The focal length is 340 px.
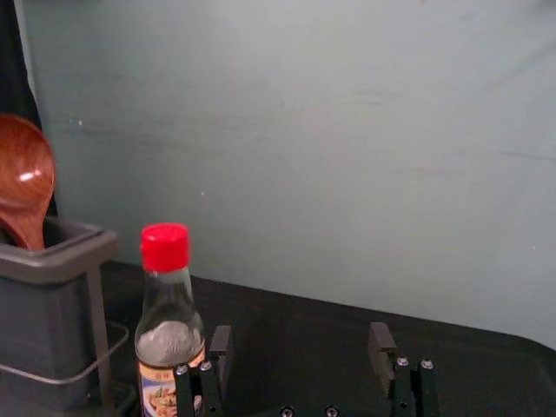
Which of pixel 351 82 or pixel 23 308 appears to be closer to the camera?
pixel 23 308

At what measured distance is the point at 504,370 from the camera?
358 mm

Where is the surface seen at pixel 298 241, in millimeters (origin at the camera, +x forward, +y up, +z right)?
(787, -75, 48)

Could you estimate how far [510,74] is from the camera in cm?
59.4

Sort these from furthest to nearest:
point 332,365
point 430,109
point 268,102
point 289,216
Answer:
point 289,216, point 268,102, point 430,109, point 332,365

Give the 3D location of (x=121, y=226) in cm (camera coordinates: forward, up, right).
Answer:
(89.1, -4.5, -40.8)

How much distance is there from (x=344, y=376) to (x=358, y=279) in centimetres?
44.9

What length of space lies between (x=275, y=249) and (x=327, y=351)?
1.450 feet

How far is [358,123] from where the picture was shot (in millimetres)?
680

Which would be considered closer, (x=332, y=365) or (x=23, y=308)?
(x=23, y=308)

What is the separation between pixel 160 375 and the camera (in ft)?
0.730

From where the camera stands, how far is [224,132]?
752 millimetres

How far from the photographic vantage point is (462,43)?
59.9 cm

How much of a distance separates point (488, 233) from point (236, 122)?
565mm

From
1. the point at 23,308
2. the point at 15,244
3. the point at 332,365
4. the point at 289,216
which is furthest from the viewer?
the point at 289,216

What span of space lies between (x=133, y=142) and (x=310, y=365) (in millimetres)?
674

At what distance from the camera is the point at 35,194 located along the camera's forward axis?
241mm

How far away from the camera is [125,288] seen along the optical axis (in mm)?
466

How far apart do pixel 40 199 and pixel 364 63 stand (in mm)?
590

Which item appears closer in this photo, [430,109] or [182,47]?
[430,109]

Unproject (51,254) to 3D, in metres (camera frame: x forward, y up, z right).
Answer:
(0.190, -0.026, -0.127)

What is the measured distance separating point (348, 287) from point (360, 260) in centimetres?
7.6

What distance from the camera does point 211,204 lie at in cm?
81.1
